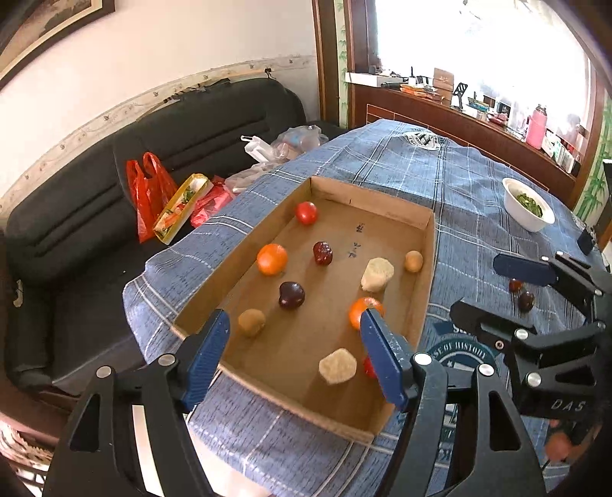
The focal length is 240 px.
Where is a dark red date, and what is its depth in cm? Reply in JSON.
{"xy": [322, 252], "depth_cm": 27.5}
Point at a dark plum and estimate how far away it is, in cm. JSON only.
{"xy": [292, 294], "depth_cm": 23.3}
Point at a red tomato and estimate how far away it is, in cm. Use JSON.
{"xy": [306, 213], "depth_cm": 31.9}
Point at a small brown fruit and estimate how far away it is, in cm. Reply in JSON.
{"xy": [414, 261], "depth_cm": 25.8}
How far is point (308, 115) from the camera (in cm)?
143.5
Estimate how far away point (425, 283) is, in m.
0.228
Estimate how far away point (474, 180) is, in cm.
41.2
